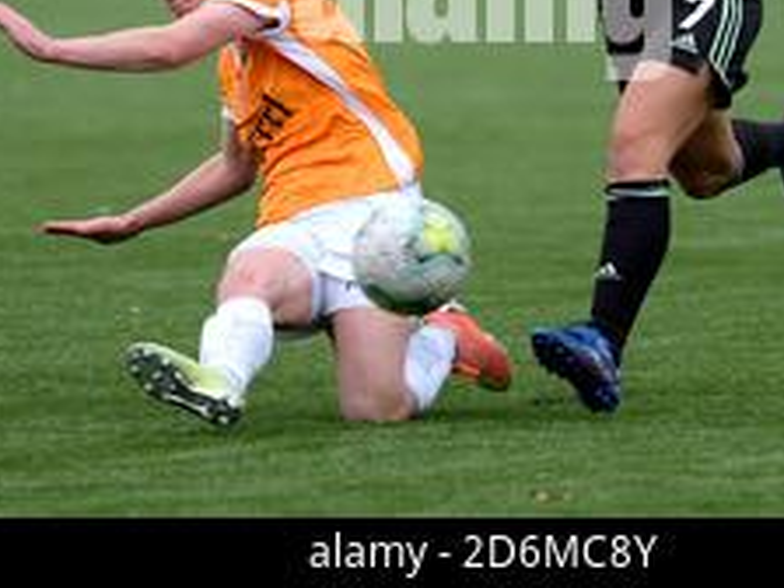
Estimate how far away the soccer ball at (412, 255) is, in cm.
1550.0
